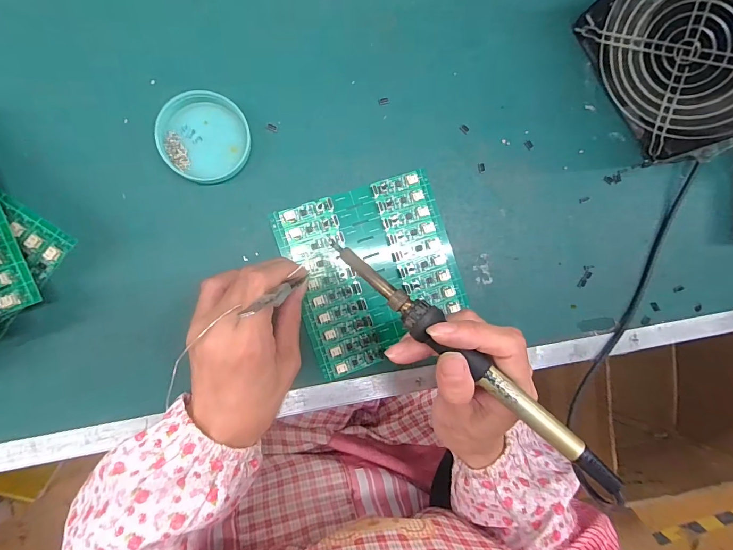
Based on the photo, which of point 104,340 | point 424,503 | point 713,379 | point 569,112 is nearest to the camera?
point 104,340

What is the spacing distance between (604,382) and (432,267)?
554mm

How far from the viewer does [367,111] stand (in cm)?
31.8

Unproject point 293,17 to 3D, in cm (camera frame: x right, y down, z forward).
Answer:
(-5.8, -20.7, 31.1)

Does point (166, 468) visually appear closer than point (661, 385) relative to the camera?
Yes

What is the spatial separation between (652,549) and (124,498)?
3.633 ft

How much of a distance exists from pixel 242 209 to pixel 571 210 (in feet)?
0.944

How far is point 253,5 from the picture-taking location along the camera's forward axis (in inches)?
12.04

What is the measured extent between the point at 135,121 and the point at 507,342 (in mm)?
300

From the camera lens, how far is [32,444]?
0.270 metres

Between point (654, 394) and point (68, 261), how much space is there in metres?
1.248

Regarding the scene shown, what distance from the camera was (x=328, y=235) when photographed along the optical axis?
310mm

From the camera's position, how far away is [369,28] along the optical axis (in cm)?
32.0

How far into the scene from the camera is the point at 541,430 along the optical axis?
20.8cm

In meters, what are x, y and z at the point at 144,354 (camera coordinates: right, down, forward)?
(-0.166, 0.059, 0.289)

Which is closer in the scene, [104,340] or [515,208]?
[104,340]

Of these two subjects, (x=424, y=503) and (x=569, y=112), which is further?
(x=424, y=503)

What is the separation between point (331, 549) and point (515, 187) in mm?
320

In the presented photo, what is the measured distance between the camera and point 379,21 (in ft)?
1.055

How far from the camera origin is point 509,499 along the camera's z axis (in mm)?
284

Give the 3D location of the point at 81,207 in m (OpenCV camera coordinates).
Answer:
(-0.207, -0.049, 0.280)

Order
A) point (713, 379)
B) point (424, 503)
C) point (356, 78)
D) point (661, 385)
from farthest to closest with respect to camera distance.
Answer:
point (661, 385) > point (713, 379) > point (424, 503) > point (356, 78)

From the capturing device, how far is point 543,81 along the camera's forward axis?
347 millimetres
